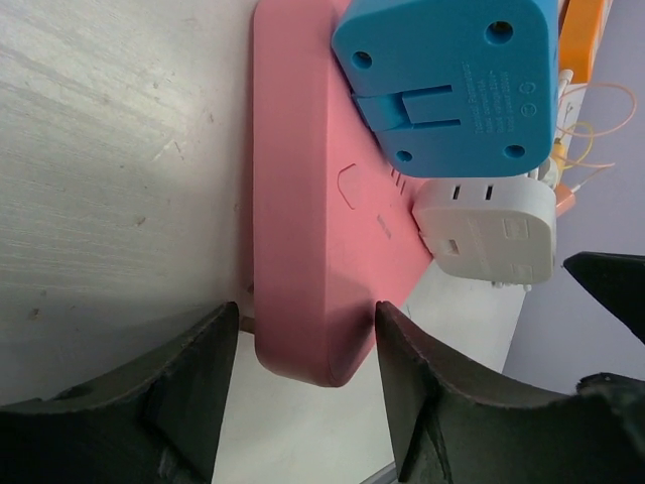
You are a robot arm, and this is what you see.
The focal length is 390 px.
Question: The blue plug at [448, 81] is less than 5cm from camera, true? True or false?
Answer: false

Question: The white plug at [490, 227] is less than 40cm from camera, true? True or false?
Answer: true

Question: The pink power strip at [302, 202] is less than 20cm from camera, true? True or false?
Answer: true

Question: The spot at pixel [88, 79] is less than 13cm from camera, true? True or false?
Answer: true

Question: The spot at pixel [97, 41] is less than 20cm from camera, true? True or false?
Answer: true

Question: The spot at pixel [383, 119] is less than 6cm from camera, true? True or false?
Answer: false

